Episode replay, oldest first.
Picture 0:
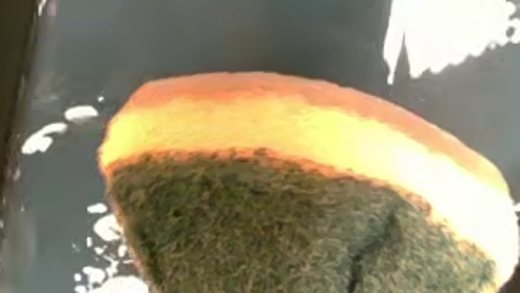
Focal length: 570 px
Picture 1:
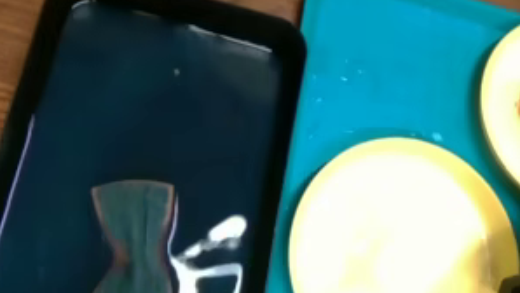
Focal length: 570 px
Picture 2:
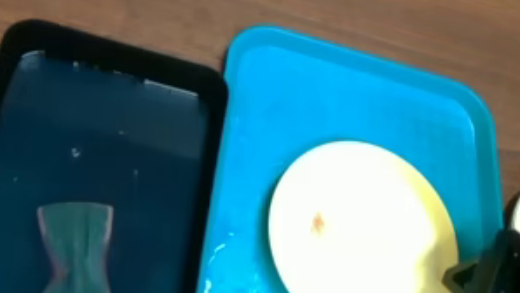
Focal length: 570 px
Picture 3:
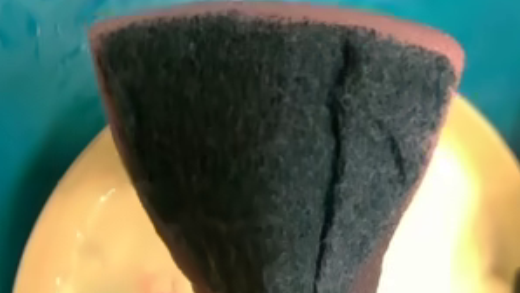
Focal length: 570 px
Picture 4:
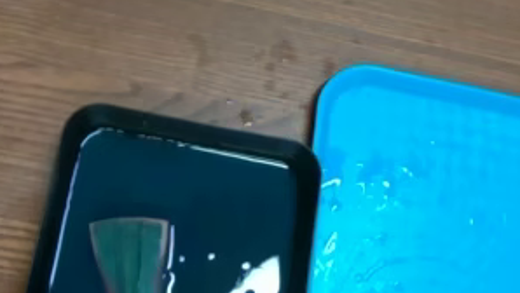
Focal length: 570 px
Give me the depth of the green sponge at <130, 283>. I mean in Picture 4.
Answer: 38.8 centimetres.
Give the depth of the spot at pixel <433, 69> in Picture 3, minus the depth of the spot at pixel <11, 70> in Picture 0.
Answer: -9.3 centimetres.
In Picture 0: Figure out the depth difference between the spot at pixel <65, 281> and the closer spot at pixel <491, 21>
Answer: 3.7 centimetres.
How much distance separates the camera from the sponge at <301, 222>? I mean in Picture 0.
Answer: 7.2 centimetres.
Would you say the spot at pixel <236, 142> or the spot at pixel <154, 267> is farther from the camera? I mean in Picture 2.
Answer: The spot at pixel <236, 142>.
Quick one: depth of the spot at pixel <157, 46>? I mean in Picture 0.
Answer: 17.8 centimetres.
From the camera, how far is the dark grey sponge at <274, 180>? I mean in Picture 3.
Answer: 8.0 centimetres.
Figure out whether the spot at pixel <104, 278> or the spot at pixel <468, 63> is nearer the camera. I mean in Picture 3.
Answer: The spot at pixel <104, 278>.
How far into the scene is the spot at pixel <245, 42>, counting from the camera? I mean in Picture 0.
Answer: 17.5 centimetres.
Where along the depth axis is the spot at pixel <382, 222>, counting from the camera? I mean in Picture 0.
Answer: 7.3 centimetres.
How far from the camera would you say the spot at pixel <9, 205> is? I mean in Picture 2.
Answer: 43.6 centimetres.
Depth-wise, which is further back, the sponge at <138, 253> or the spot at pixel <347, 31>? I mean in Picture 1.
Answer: The spot at pixel <347, 31>.
